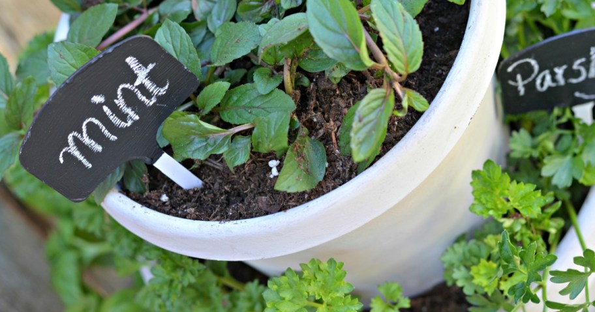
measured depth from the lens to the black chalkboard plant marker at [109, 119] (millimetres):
426
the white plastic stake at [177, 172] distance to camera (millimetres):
453
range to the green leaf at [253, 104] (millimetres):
438
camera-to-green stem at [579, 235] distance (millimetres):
474
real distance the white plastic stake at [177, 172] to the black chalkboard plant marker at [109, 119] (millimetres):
47
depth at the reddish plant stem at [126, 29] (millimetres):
508
